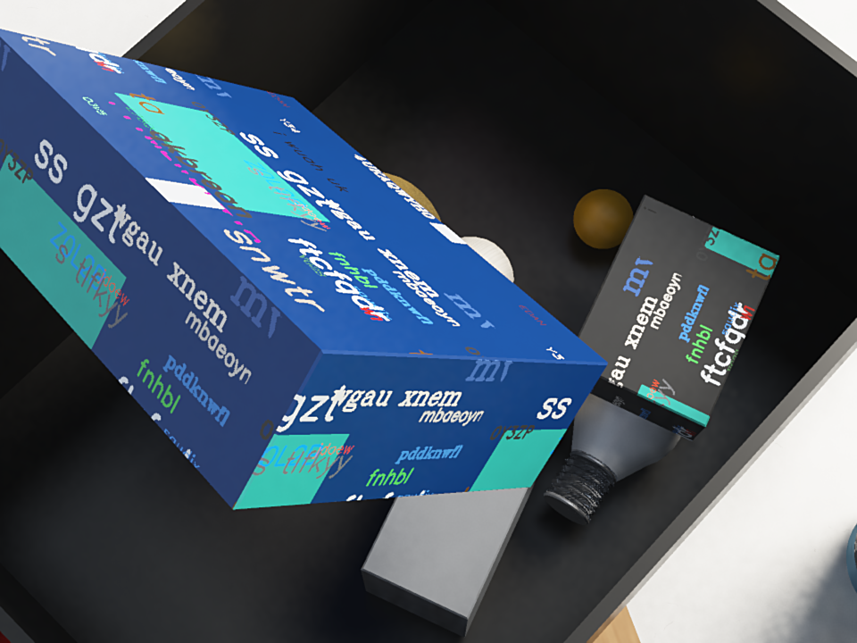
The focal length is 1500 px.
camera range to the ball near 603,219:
75 centimetres
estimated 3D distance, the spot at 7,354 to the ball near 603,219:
30 centimetres
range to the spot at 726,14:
66 centimetres
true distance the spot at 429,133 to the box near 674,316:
19 centimetres
